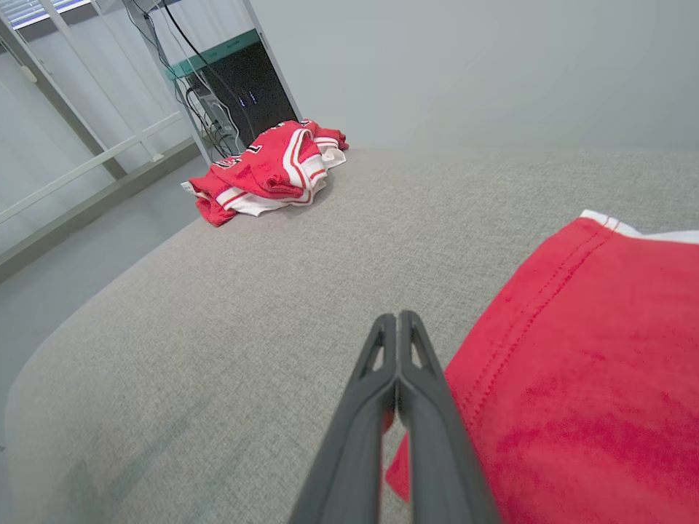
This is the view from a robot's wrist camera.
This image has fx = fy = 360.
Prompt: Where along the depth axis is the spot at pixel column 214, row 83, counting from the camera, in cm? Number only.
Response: 151.0

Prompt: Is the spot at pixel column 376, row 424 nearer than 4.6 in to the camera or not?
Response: Yes

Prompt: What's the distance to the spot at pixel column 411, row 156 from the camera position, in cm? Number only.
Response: 41.2

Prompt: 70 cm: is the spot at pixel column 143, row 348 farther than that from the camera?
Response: No

